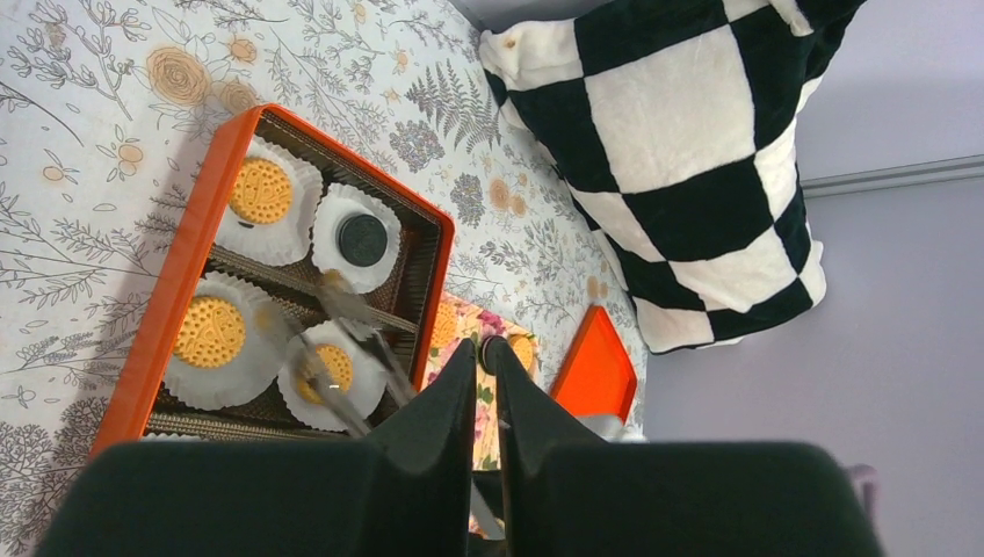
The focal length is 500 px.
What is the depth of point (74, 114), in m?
0.294
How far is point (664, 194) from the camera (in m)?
0.603
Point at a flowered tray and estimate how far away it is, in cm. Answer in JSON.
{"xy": [479, 324], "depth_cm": 57.1}
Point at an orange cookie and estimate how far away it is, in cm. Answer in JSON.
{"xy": [337, 360], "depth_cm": 41.0}
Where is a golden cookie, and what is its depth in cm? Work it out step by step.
Location: (214, 327)
Opposite edges: (200, 367), (224, 301)
Size in pixels = sqrt((224 - 200)^2 + (367 - 301)^2) = 70 px
Actual size ≈ 4.7 cm
Distance from the camera = focal length * actual size / size in pixels = 500 * 4.7 / 70 = 33.6 cm
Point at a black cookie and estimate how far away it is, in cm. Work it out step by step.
Location: (363, 238)
Opposite edges: (362, 215), (362, 266)
Size in pixels = 266 - 215 = 51 px
Actual size ≈ 4.5 cm
Distance from the camera = focal length * actual size / size in pixels = 500 * 4.5 / 51 = 44.1 cm
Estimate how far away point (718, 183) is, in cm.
58.7
